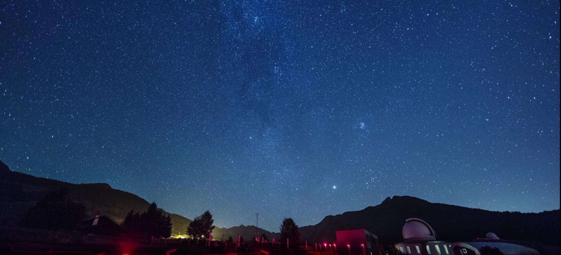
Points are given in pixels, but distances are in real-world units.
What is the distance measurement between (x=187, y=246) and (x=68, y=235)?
1168cm

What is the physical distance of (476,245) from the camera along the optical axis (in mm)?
38125

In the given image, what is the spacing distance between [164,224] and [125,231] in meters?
18.3

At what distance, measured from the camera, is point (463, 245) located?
38906 millimetres

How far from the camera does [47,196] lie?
45.3 metres

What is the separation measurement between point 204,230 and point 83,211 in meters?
37.7

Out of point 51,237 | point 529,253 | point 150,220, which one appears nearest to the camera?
point 51,237

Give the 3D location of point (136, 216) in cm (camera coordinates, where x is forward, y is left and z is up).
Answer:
(5772, 3622, -2232)

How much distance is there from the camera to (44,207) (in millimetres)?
43062

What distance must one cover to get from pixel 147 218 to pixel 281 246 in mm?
39876

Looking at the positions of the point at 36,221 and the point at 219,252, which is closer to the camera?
the point at 219,252

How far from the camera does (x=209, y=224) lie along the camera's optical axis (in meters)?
77.9

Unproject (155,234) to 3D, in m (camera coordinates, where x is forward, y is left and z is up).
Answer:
(57.03, 31.13, -26.55)

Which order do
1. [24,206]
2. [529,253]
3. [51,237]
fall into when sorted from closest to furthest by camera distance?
[51,237] < [529,253] < [24,206]

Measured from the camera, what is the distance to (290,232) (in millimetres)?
77938

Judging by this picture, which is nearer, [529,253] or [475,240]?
[529,253]

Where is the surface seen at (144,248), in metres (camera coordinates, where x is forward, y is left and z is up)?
(21.39, 12.68, -11.30)

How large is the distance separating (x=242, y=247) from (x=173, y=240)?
1161cm

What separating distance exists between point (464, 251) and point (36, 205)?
279ft

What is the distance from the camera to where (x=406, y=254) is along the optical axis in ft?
130

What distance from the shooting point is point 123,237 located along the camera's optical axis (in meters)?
38.1

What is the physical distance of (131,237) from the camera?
144 ft

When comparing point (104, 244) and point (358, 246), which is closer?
point (104, 244)
